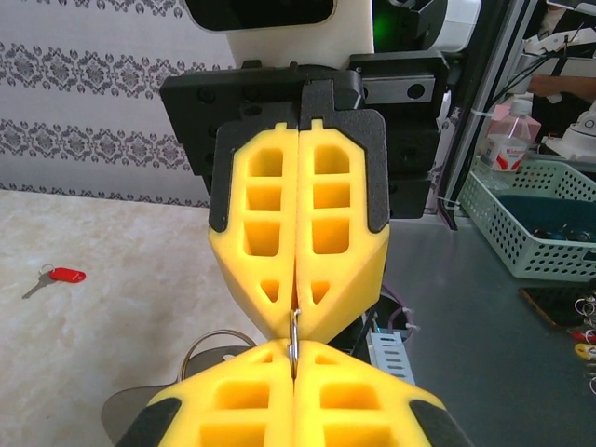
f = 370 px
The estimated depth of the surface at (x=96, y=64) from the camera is 61.5 centimeters.
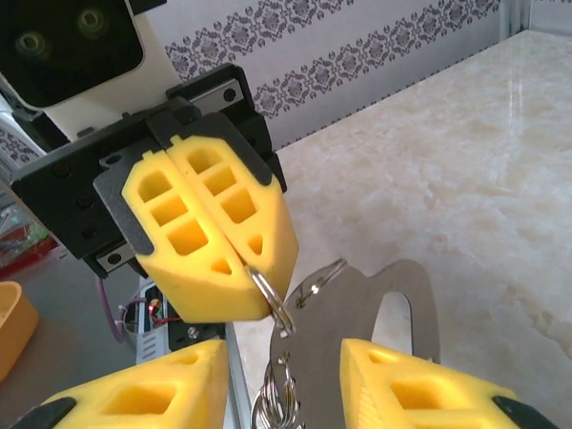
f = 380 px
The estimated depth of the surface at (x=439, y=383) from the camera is 6.9 centimeters.
